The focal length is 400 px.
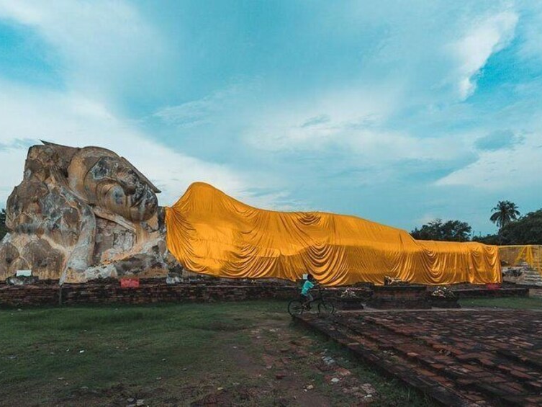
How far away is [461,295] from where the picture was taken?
14941 millimetres

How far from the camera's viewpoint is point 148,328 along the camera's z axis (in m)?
7.39

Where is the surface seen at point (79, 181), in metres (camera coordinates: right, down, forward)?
(-6.55, -0.76, 13.71)

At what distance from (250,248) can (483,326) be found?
27.6 feet

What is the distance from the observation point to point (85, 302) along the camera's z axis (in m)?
9.87

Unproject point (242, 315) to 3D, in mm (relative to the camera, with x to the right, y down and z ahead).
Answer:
(-659, 2555, 9210)

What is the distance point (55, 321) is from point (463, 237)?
4673cm

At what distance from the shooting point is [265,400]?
3.91 m

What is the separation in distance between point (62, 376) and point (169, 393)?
1404mm

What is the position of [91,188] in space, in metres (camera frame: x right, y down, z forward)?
(-6.04, -0.50, 13.51)

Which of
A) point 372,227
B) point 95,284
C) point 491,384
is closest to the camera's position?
point 491,384

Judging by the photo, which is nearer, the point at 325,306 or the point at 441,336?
the point at 441,336

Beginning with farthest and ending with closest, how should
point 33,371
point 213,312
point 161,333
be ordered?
point 213,312 > point 161,333 > point 33,371

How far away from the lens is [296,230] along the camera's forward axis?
16279 millimetres

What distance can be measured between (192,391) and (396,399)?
199cm

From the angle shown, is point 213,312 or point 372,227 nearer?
point 213,312

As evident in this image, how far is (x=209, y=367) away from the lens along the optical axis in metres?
4.92

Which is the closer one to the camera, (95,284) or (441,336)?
(441,336)

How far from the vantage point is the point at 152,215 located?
547 inches

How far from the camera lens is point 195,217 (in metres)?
14.9

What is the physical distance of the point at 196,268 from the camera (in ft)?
44.0

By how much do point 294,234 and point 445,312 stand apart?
713 cm

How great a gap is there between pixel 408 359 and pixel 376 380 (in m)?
0.83
